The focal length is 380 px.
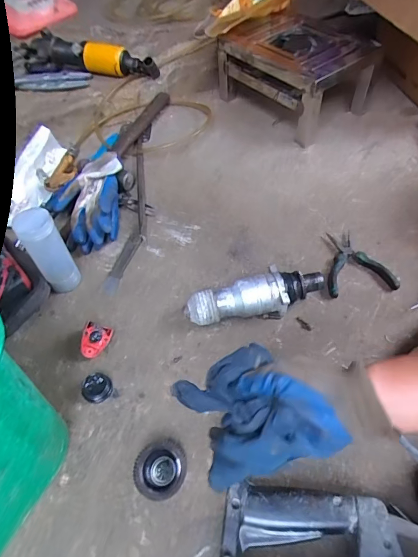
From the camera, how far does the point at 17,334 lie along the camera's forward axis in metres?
0.630

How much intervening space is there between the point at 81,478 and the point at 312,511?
284 millimetres

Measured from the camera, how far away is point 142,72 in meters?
1.040

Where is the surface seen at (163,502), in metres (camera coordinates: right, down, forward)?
(-0.055, 0.273, 0.468)

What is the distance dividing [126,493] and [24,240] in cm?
38.1

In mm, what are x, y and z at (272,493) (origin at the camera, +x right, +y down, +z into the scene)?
(68, 232, 415)

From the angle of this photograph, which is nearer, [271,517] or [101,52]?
[271,517]

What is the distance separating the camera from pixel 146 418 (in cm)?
53.7

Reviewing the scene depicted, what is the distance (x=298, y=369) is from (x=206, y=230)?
45.5cm

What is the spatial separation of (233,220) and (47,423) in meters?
0.487

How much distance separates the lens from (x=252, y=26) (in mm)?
939

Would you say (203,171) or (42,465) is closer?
(42,465)

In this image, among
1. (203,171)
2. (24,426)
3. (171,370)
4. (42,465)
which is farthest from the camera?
(203,171)

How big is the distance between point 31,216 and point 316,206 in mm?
516

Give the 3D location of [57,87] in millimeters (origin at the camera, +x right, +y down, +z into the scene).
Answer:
(-412, -521, 1049)

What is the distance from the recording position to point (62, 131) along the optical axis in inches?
38.64

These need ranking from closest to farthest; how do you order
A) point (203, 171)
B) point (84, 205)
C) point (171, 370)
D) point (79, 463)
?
point (79, 463)
point (171, 370)
point (84, 205)
point (203, 171)

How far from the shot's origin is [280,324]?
61.2 centimetres

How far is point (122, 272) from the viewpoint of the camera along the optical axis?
0.696 m

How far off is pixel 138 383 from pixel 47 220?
282 mm

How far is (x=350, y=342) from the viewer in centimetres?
58.6

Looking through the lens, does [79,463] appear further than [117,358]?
No

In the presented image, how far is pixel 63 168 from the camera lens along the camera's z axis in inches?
34.44
